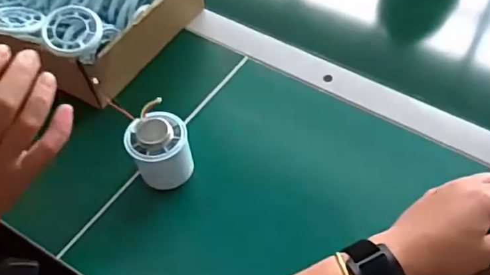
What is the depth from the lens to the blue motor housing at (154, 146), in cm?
47.7
